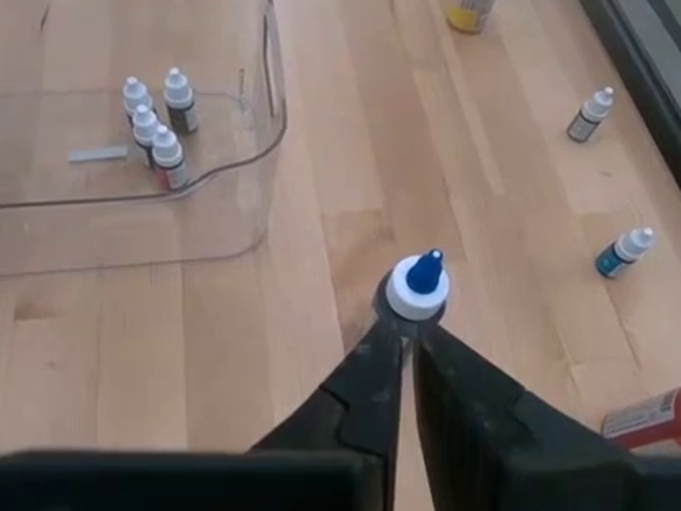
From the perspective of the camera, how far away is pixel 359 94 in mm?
416

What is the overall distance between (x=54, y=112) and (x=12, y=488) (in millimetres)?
399

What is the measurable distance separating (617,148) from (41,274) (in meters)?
0.42

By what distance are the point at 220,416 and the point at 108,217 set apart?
11.8 centimetres

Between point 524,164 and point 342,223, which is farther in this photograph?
point 524,164

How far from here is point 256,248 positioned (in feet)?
1.11

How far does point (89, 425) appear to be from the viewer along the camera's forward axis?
0.905 ft

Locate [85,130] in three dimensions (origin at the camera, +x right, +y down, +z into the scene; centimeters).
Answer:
(-17.4, -8.6, 37.0)

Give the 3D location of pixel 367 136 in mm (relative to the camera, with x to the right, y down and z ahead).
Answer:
(20, -88, 395)

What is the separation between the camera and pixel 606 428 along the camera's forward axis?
0.985 feet

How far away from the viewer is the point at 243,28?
0.44 m

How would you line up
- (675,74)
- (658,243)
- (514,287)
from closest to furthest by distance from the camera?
(514,287), (658,243), (675,74)

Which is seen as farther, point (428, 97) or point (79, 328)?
point (428, 97)

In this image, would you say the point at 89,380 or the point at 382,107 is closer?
the point at 89,380

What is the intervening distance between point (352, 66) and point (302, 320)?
0.737 feet

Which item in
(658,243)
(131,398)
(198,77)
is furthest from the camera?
(198,77)

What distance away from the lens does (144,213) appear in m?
0.27

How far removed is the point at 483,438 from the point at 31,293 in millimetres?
312

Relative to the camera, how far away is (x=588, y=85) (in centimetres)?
45.1

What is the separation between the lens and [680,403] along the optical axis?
252 mm

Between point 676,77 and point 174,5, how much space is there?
1.74 metres

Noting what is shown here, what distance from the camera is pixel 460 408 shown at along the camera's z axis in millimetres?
72

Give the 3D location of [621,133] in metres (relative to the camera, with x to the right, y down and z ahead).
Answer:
(0.228, -0.099, 0.426)
